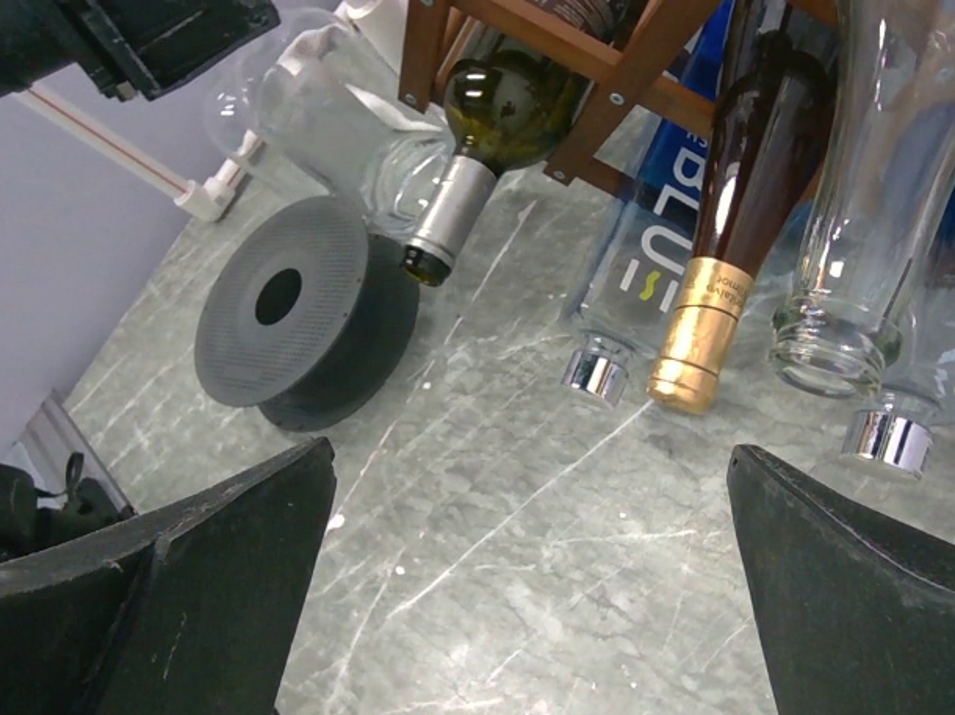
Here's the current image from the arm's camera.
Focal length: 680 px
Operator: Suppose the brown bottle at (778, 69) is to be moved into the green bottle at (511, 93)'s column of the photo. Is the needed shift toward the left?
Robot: Yes
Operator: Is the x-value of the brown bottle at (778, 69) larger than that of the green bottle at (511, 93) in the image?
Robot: Yes
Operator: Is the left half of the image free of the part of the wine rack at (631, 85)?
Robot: Yes
